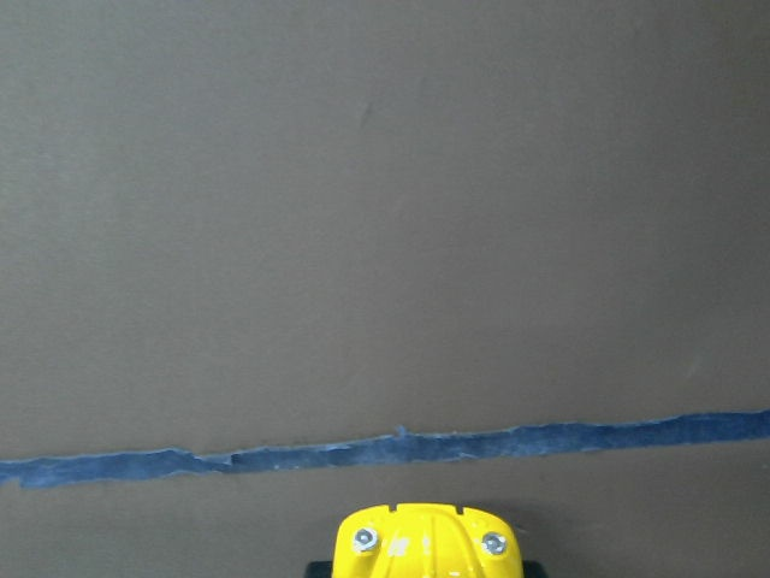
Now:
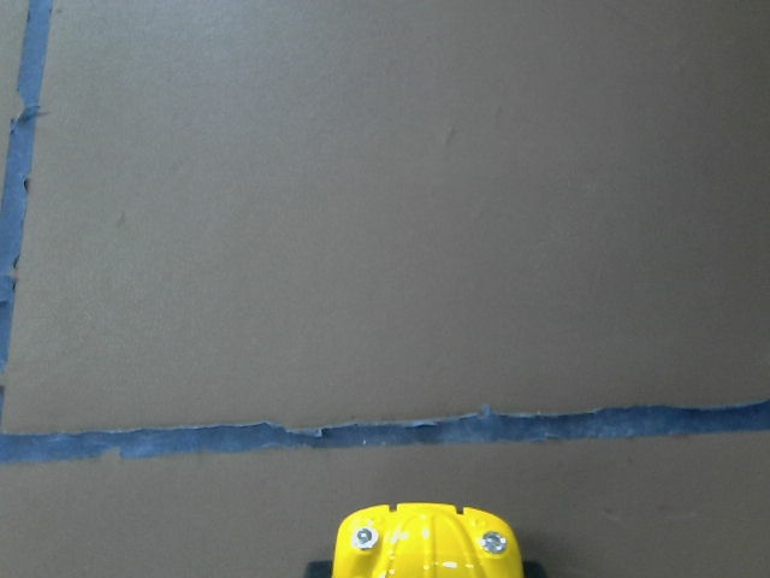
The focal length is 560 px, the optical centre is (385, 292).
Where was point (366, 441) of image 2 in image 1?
[278, 465]
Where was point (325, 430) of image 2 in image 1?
[235, 456]
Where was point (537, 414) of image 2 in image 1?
[452, 434]
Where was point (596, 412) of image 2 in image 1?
[512, 430]
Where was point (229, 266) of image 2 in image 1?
[116, 278]
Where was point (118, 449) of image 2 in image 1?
[18, 480]
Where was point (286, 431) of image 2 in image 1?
[195, 458]
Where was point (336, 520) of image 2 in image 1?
[250, 542]
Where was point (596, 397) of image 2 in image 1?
[513, 416]
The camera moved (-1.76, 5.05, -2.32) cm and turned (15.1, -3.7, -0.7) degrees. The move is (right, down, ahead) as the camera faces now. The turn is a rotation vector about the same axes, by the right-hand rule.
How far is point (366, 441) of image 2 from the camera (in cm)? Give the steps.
Same point in image 1: (278, 465)
Lens distortion: small
Corrected for the turn = (278, 465) rotated by (-15.1, 3.7, 0.7) degrees = (301, 641)
Parallax in y = 641 - 441 = 200 px
Pixels from centre = 641 - 292 = 349 px
Depth = (focal length · move down - pixels from centre · move ahead) / parallax = (560 · 5.05 - 349 · (-2.32)) / 200 = (2828 - (-809.68)) / 200 = 3637.68 / 200 = 18.2 cm
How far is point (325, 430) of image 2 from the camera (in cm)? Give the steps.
Same point in image 1: (235, 456)
Lens distortion: small
Corrected for the turn = (235, 456) rotated by (-15.1, 3.7, 0.7) degrees = (254, 628)
Parallax in y = 628 - 430 = 198 px
Pixels from centre = 628 - 292 = 336 px
Depth = (focal length · move down - pixels from centre · move ahead) / parallax = (560 · 5.05 - 336 · (-2.32)) / 198 = (2828 - (-779.52)) / 198 = 3607.52 / 198 = 18.2 cm
